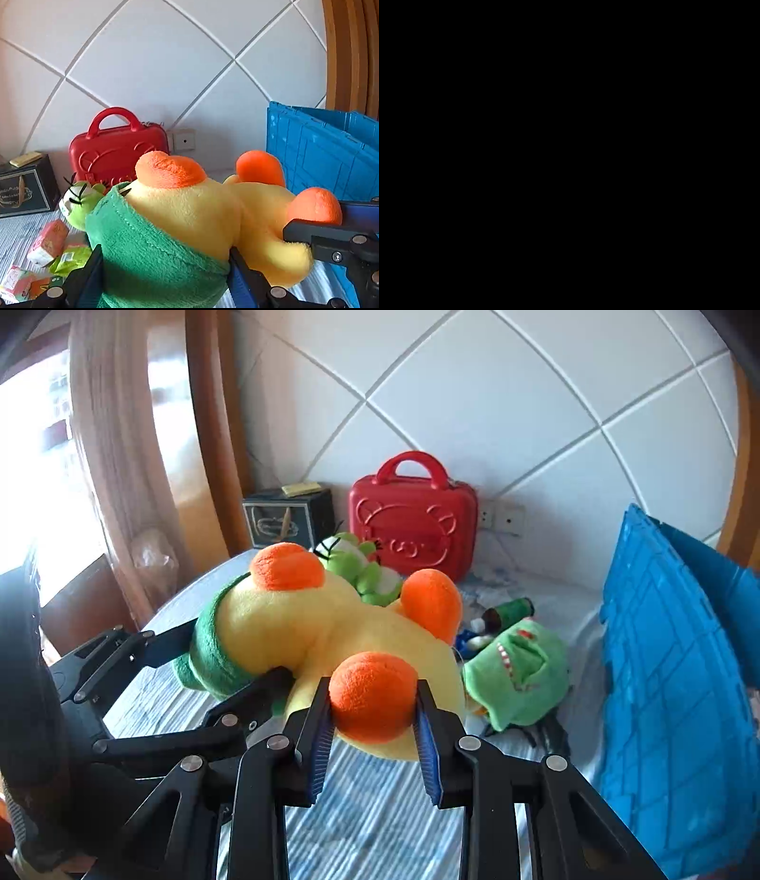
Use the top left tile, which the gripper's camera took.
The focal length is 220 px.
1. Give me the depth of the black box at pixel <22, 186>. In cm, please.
Roughly 56.2 centimeters.
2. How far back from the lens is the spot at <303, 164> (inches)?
Roughly 18.3 inches.
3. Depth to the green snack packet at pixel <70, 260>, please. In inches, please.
Roughly 14.9 inches.
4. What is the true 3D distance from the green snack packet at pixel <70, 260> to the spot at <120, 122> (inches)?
Roughly 17.8 inches.
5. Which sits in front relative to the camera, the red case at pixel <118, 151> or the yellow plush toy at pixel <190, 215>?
The yellow plush toy.
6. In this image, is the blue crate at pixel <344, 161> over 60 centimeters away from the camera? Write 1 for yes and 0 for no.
0
